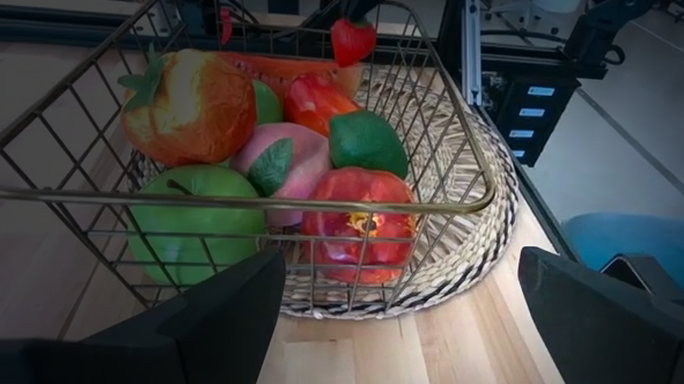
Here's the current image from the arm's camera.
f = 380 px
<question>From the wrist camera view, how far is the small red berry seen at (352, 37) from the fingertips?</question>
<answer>About 26.0 centimeters.</answer>
